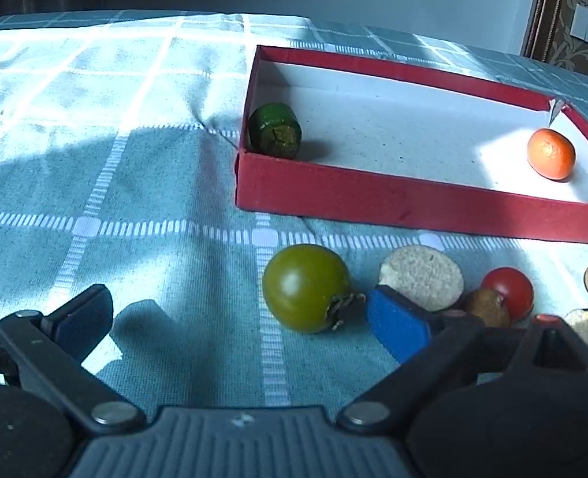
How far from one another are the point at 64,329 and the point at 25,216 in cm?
12.4

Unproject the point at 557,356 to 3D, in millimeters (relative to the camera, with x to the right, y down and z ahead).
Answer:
(59, 28, 80)

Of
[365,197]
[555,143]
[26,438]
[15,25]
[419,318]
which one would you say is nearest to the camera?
[26,438]

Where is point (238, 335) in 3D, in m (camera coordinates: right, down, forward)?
(-0.021, 0.038, 0.166)

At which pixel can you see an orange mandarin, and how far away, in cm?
(550, 154), 28.8 cm

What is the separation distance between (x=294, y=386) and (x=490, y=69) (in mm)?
549

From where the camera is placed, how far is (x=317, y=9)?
1038mm

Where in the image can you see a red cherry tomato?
(508,291)

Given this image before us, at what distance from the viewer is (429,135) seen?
1.050ft

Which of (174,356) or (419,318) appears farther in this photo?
(174,356)

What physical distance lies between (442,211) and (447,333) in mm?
138

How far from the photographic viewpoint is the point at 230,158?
25.7 cm

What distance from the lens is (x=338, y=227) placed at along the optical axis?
8.90 inches

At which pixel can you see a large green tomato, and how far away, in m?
(304, 296), 0.156 m

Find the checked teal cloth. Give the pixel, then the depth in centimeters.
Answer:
[34, 166], 22.2 centimeters

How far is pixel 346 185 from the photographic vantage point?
209mm

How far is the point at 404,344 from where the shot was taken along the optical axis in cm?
12.3

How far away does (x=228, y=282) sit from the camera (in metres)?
0.185

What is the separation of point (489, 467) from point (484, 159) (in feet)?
0.986

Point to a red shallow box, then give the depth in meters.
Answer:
(439,197), 0.215 meters

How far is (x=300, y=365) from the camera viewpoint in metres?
0.159

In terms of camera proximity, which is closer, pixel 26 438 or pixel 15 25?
pixel 26 438
